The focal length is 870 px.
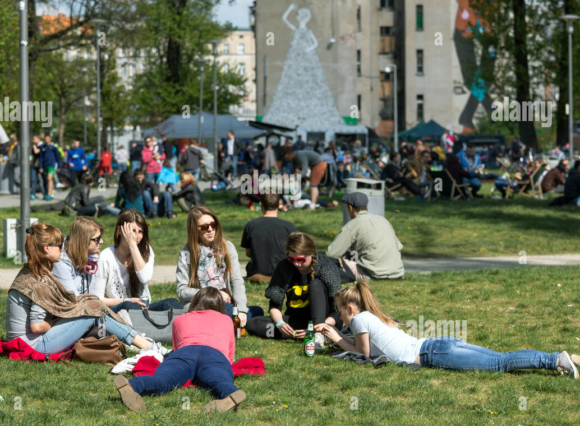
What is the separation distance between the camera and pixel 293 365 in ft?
24.5

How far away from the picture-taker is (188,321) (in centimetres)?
693

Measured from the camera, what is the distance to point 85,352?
7295mm

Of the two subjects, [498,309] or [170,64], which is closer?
[498,309]

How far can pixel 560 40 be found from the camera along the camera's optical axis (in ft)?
128

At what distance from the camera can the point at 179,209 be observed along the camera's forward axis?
21.3 meters

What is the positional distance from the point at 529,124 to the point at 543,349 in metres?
33.6

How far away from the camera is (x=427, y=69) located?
7143 centimetres

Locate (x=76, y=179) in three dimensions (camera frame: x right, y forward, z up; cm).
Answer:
(-736, 2991, 115)

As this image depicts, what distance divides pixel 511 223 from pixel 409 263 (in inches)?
208

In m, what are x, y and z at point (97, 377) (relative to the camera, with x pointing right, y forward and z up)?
(-1.52, 6.86, -1.30)

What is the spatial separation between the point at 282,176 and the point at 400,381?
15.2 metres

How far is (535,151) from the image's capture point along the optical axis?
3921cm

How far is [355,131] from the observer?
56.1 m

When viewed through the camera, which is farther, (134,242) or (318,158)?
(318,158)

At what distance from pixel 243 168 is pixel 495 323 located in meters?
27.2

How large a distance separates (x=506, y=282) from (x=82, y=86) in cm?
6040

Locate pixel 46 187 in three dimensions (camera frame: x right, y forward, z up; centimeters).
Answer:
(-702, 2507, 74)

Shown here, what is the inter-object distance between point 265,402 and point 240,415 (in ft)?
1.35

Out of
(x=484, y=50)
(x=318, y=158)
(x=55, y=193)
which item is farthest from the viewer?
(x=484, y=50)

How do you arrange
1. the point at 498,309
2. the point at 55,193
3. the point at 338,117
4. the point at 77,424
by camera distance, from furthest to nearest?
the point at 338,117 → the point at 55,193 → the point at 498,309 → the point at 77,424

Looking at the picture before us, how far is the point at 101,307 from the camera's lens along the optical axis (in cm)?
755

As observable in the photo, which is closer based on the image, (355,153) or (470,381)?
(470,381)
